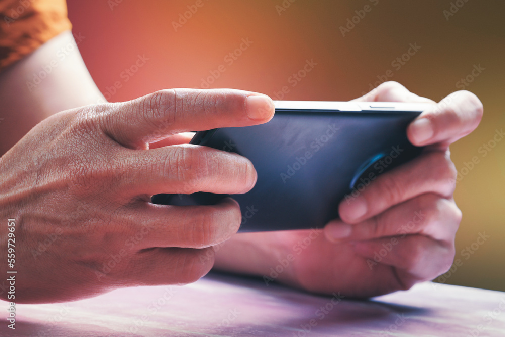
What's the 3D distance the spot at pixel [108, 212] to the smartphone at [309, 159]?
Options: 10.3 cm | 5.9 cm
10.3 cm
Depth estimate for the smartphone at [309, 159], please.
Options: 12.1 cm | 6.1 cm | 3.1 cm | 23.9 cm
23.9 cm
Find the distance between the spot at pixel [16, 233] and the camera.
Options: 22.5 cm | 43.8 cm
22.5 cm
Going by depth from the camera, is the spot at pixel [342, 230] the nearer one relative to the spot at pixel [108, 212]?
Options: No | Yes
No
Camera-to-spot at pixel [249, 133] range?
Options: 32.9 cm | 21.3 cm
21.3 cm
